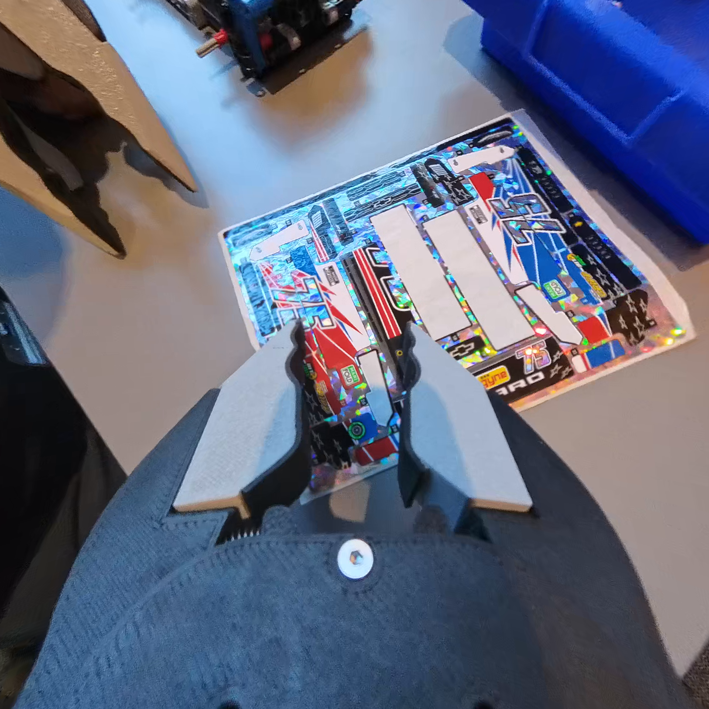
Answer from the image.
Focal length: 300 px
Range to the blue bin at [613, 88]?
0.134 m

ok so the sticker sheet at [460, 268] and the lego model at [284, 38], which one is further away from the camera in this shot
the lego model

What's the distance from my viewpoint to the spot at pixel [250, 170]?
0.191 m

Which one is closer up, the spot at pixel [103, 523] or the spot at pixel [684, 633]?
the spot at pixel [103, 523]

